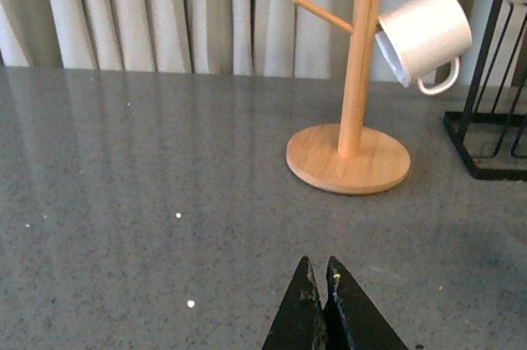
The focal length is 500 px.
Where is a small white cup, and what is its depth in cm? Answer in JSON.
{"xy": [426, 35], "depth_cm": 43.0}
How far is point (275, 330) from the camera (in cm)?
7.6
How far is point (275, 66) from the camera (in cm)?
71.0
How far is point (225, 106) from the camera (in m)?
0.637
